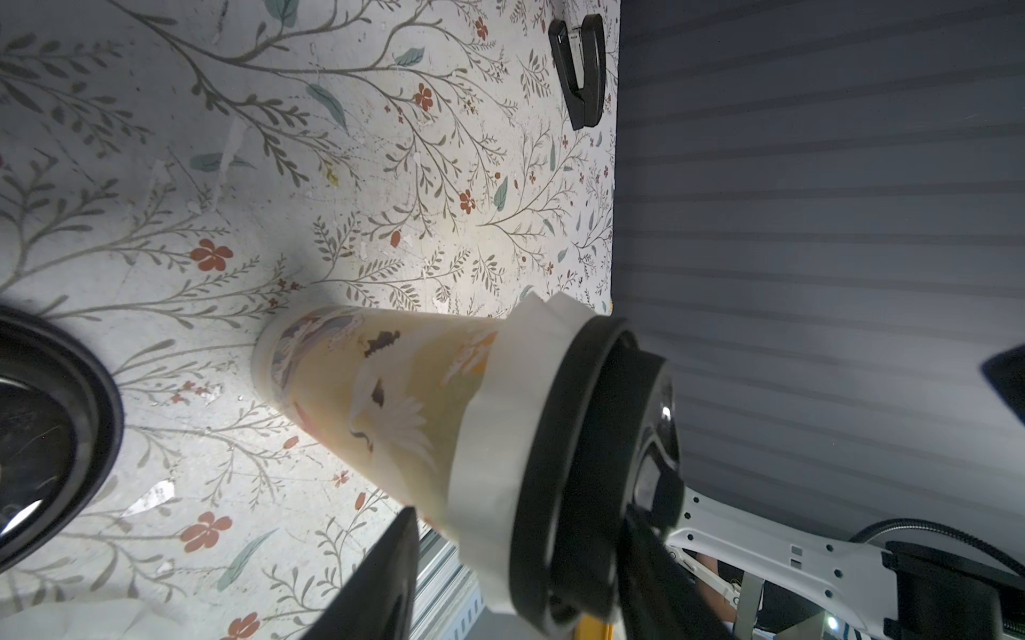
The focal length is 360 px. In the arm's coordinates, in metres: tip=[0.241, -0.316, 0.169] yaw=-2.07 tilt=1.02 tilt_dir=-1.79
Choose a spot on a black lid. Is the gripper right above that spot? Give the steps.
Black lid: at (603, 461)
Where the gripper would land: (511, 523)
Gap right in the picture ≈ 0.003 m
Gap up in the picture ≈ 0.023 m
Picture right, in the arm's axes = (cos(yaw), sin(yaw)) = (cos(-2.07), sin(-2.07)) = (-0.479, -0.878)
Picture up, in the arm's axes = (-sin(yaw), cos(yaw)) = (0.878, -0.479)
Move = gap right * picture right + gap up * picture up = 0.003 * (-0.479, -0.878) + 0.023 * (0.878, -0.479) = (0.019, -0.014) m
New position = tip + move = (0.241, -0.316) + (0.019, -0.014) = (0.260, -0.330) m
Length of the move = sqrt(0.019^2 + (-0.014)^2) = 0.024 m
Lined up (within 0.02 m)? 0.024 >= 0.02, so no
